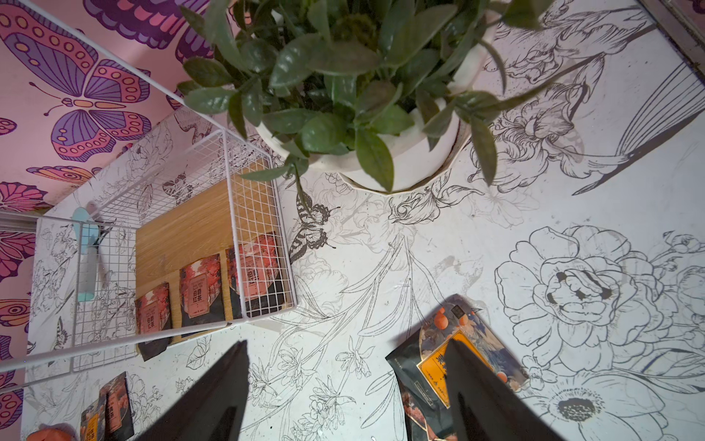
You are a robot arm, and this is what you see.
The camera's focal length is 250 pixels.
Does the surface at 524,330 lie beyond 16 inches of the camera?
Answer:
nope
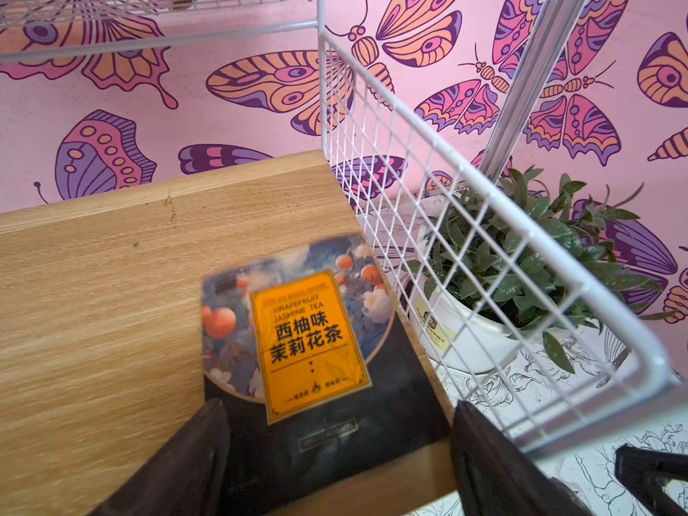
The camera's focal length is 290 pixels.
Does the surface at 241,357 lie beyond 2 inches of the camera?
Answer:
yep
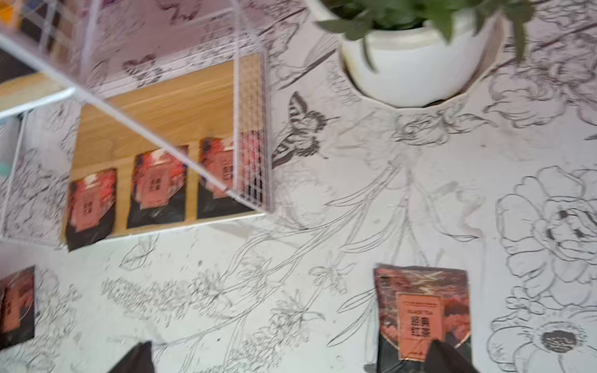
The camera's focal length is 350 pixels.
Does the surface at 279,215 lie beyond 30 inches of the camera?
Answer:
nope
